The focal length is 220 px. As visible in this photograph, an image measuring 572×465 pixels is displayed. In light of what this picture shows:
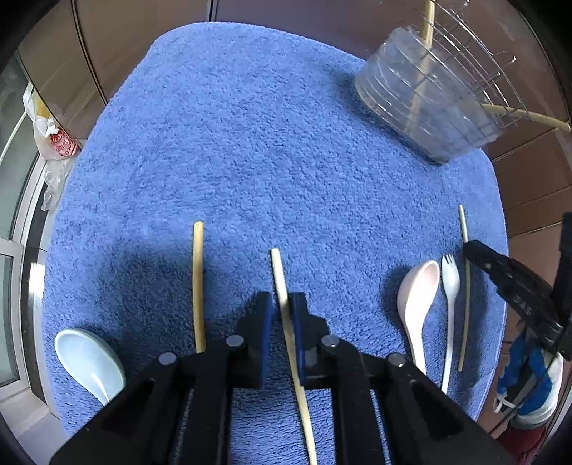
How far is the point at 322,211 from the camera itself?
143 millimetres

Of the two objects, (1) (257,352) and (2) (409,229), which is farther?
(2) (409,229)

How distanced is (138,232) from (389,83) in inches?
8.48

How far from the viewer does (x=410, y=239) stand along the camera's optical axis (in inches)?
6.32

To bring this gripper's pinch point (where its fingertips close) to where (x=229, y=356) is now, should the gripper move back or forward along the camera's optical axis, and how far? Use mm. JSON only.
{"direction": "back", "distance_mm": 63}

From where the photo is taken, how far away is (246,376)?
0.204 ft

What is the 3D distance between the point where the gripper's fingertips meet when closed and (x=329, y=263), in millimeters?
36

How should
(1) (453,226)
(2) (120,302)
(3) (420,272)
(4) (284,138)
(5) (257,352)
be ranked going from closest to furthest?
1. (5) (257,352)
2. (2) (120,302)
3. (3) (420,272)
4. (4) (284,138)
5. (1) (453,226)

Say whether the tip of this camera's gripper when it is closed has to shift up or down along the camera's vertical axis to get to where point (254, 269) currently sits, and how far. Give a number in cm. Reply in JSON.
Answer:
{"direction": "up", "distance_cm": 1.8}

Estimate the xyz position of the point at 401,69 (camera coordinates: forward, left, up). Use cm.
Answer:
(11.3, -9.3, 13.4)

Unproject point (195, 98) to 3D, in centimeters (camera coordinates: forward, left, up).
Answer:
(13.3, 6.7, 11.0)

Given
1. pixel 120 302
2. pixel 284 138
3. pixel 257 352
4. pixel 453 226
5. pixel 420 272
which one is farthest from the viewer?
pixel 453 226

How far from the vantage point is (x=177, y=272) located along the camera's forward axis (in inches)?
4.45

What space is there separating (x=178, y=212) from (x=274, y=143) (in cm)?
7.9

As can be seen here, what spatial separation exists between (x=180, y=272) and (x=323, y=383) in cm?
9.3

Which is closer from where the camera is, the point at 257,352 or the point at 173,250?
the point at 257,352

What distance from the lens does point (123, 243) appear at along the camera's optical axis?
0.11m

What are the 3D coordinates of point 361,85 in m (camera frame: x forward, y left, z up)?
(0.156, -0.072, 0.143)

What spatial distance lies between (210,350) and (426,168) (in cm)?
23.9

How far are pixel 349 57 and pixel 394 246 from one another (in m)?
0.24

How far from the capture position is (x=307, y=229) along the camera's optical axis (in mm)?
138

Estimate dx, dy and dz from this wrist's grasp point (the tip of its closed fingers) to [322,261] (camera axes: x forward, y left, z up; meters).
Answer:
(0.006, -0.025, 0.022)

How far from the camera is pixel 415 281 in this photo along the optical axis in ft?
0.40

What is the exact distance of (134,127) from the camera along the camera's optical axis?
0.12 metres

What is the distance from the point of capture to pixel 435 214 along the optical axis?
0.17 meters

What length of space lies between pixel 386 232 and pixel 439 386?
0.18 m

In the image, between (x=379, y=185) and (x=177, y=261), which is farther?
(x=379, y=185)
